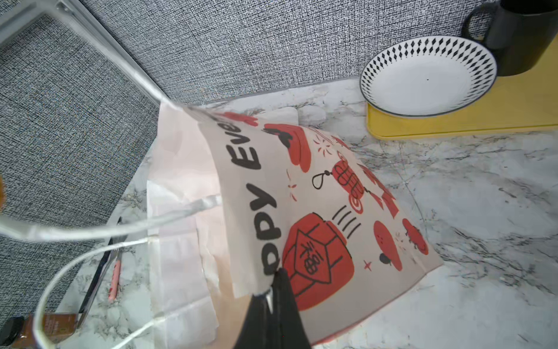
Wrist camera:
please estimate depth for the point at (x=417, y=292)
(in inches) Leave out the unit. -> 10.9
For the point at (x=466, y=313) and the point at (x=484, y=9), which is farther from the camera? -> point at (x=484, y=9)
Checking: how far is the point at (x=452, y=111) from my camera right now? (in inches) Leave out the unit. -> 13.4
